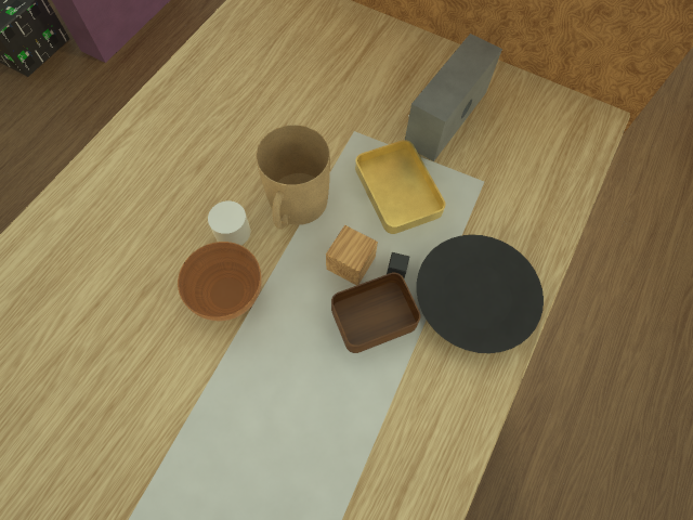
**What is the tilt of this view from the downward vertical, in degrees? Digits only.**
25

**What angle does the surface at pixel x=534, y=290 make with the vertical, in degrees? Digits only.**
66

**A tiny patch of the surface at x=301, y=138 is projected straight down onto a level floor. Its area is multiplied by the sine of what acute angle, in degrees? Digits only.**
1

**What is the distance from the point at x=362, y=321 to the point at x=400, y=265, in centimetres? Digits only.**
9

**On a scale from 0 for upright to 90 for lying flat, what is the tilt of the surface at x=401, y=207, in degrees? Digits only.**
90

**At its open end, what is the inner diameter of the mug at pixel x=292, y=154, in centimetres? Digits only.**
9

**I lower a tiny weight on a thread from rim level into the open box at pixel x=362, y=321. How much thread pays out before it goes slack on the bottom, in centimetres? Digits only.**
3

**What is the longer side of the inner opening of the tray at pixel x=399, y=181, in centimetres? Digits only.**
13

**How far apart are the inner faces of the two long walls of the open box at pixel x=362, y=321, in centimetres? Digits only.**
7

